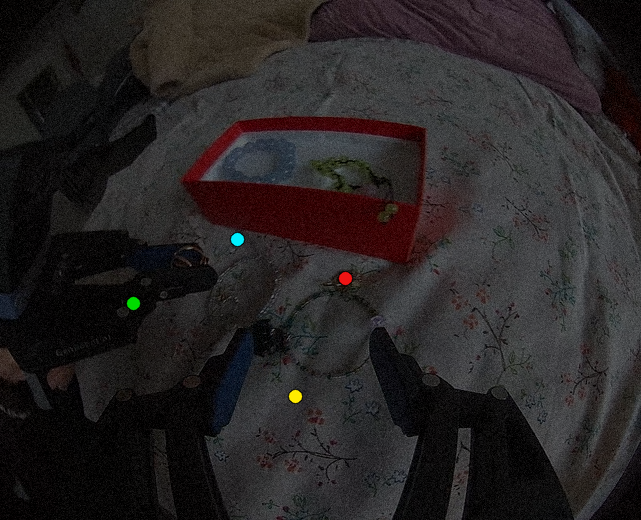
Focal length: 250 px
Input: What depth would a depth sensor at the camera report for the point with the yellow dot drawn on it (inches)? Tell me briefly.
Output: Looks like 5.3 in.
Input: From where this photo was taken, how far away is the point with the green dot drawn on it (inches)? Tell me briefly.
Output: Around 4.0 in.
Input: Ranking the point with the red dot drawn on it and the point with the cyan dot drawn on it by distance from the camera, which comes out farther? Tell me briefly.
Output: The point with the cyan dot drawn on it is farther.
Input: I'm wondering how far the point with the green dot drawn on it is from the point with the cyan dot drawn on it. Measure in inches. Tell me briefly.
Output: It comes to 4.6 in.
